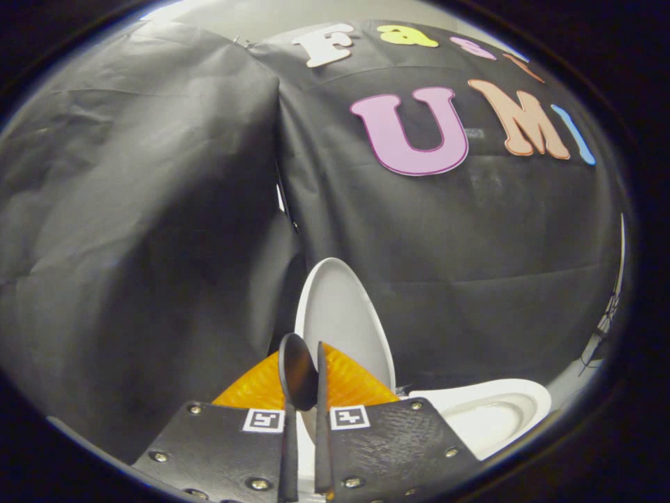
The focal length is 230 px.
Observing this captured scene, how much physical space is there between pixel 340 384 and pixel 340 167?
0.658 meters

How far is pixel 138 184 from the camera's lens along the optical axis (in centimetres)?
21.6

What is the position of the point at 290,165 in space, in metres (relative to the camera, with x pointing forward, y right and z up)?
(0.598, -0.118, 0.281)

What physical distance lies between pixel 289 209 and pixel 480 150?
59.0cm

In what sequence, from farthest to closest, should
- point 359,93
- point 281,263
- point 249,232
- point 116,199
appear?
point 359,93 → point 281,263 → point 249,232 → point 116,199

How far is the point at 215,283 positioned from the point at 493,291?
681mm

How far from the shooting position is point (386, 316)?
25.25 inches

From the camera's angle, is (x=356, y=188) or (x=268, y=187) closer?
(x=268, y=187)

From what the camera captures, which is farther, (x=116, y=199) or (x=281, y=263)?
(x=281, y=263)

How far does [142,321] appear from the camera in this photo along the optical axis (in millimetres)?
203

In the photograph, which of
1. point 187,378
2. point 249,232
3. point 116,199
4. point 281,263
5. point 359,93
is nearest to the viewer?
point 116,199

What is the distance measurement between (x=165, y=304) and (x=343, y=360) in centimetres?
27.2

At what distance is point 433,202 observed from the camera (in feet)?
1.861

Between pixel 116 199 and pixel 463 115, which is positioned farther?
pixel 463 115

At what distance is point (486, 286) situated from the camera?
53.3cm

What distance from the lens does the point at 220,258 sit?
0.365 meters

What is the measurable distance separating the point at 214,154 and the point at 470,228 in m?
0.626

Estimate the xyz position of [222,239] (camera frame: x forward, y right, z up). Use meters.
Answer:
(0.375, -0.199, 0.027)

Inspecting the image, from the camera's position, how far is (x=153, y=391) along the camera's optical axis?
0.181m

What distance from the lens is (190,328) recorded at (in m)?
0.277

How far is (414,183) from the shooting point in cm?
57.8

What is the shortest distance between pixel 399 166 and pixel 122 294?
0.682 metres

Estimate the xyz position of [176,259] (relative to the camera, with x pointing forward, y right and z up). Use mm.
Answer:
(272, -225, -11)
